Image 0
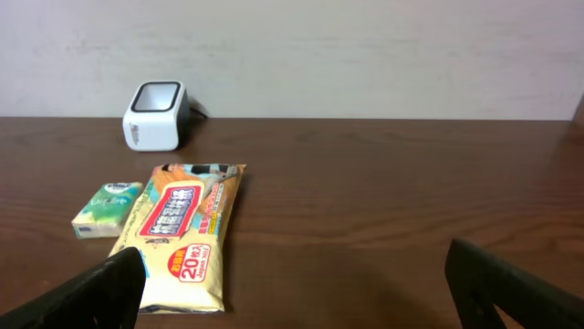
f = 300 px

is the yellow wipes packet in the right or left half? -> Left
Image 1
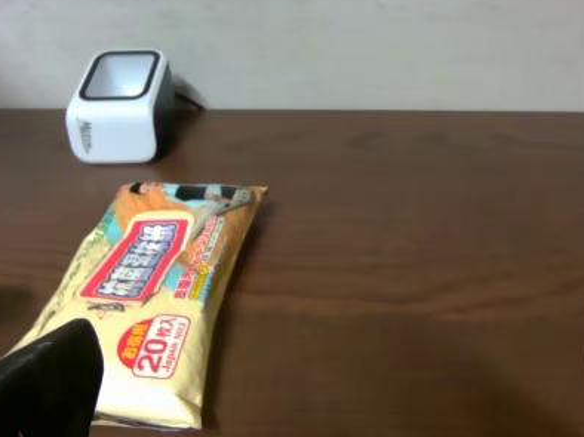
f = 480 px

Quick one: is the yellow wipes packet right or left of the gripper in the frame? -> Left
